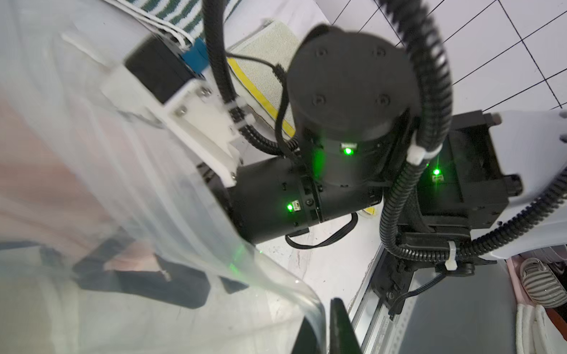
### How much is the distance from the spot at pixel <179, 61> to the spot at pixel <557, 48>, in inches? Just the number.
22.8

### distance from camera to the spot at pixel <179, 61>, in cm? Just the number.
13.7

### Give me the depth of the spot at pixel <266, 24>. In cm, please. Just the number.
42.8

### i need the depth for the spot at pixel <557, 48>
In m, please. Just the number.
0.348

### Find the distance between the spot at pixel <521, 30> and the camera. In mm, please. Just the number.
367

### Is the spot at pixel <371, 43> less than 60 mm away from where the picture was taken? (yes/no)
no

